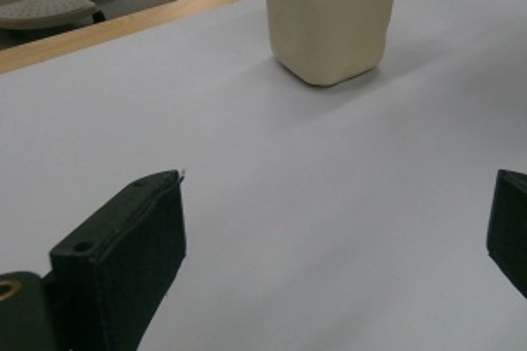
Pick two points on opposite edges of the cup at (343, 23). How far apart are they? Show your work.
Physical size ≈ 9.4 cm
Endpoints: (268, 23), (387, 23)
Size in pixels = 387 − 268 = 119 px
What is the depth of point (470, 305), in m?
0.18
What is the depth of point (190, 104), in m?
0.30
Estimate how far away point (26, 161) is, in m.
0.26
